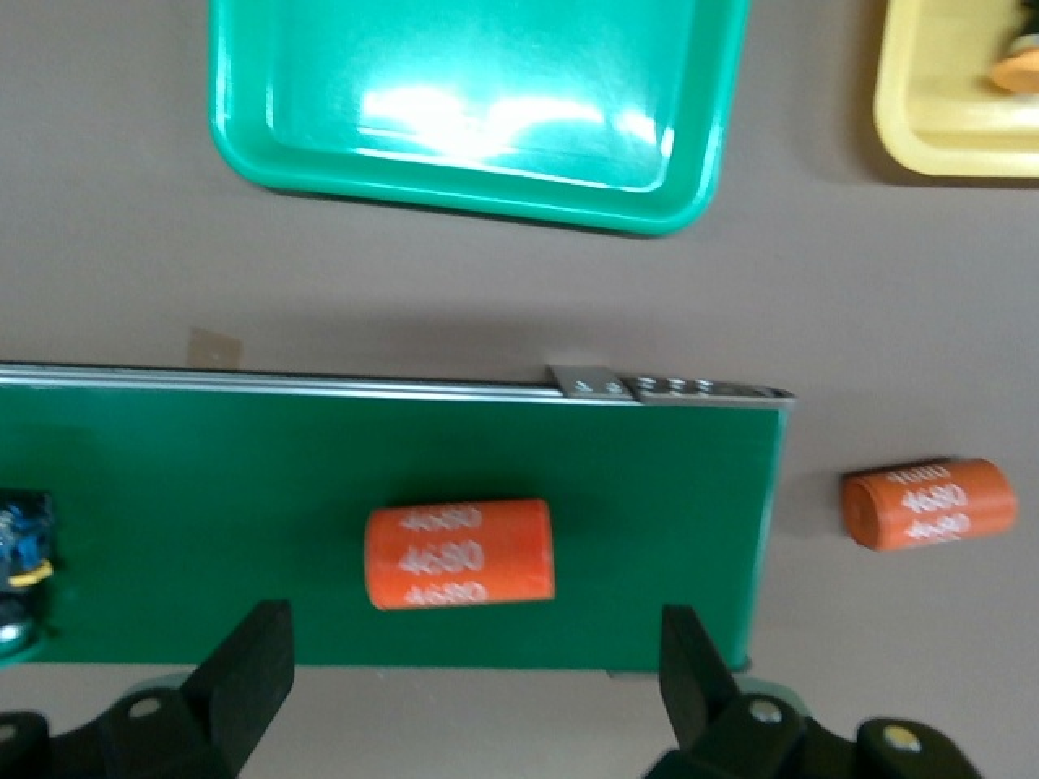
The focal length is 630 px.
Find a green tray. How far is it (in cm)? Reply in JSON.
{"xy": [578, 112], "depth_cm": 33.0}
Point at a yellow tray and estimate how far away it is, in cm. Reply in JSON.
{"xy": [947, 122], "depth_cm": 33.8}
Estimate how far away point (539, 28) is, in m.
0.319
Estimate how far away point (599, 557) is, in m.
0.319
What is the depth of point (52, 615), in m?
0.310
